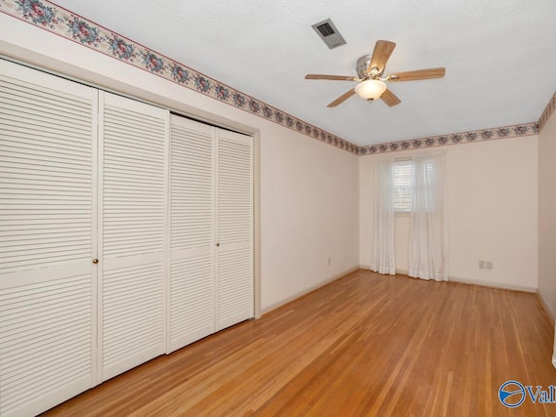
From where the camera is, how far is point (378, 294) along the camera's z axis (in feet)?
13.0

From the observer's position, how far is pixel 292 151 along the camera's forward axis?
376 centimetres

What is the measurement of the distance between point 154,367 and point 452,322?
3.15 m

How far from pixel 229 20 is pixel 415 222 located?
4442 mm

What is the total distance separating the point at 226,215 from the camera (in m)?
2.87

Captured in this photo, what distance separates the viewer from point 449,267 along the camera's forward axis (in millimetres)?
4587

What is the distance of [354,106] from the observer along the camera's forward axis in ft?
11.0

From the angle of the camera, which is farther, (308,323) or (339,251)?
(339,251)

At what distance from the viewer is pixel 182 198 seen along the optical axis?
8.14 feet

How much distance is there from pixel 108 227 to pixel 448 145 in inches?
206

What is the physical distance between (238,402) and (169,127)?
2.25m

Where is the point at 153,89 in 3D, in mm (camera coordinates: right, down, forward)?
(-1046, -1010, 2242)

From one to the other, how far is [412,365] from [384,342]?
1.31 ft

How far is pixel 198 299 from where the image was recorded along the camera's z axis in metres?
2.61

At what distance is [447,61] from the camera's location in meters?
2.24

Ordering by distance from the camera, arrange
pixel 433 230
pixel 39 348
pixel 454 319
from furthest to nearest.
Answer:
1. pixel 433 230
2. pixel 454 319
3. pixel 39 348

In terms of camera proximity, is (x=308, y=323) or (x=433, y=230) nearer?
(x=308, y=323)

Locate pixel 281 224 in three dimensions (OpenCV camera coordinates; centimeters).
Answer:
(6, 21, 355)

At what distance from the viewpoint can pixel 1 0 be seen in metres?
1.56

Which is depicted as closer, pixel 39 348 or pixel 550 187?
pixel 39 348

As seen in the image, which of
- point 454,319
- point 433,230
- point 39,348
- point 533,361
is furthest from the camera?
point 433,230

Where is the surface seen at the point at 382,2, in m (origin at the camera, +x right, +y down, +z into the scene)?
(0.66, -1.29, 1.61)

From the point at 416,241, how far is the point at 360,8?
4.23 m
